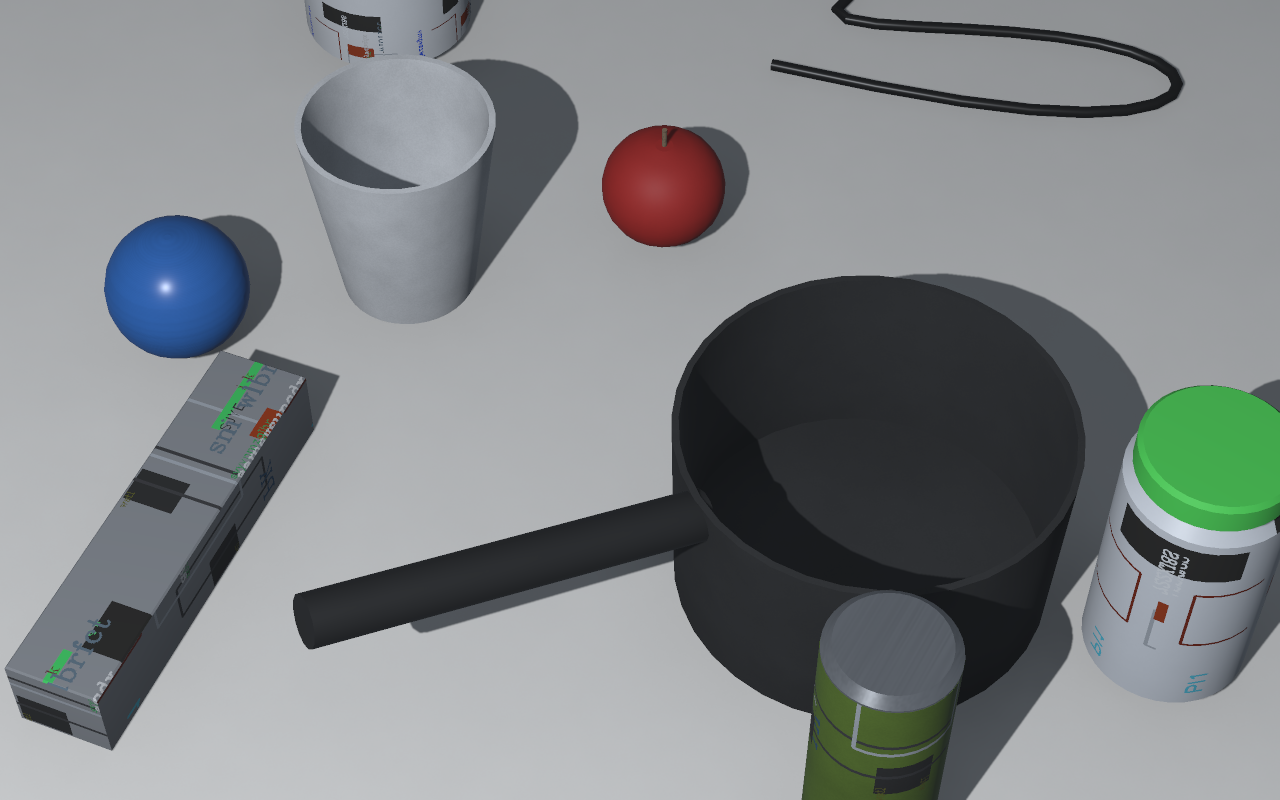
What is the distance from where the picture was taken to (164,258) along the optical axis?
1084 millimetres

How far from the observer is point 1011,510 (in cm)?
107.2

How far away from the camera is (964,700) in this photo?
1.01 meters

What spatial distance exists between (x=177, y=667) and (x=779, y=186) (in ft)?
1.29

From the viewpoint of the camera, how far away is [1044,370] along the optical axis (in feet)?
3.33

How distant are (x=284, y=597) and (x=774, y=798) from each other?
23.2 cm

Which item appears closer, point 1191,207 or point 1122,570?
point 1122,570

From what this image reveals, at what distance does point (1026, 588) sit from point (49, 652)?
39.8 cm

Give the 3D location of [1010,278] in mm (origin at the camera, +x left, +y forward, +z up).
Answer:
(-181, 1168, 59)

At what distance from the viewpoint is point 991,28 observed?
1277 millimetres

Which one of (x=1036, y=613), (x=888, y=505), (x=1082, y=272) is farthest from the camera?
(x=1082, y=272)

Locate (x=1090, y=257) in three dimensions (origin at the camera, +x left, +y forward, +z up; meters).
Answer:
(-0.221, 1.178, 0.070)

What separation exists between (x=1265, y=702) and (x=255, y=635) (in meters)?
0.43

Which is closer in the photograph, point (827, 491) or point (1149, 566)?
point (1149, 566)

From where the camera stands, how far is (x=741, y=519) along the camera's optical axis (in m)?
1.07

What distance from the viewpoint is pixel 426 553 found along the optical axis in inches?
41.72

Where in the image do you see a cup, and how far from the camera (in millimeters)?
(400,147), 1150 millimeters

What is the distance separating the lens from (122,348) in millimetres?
1135
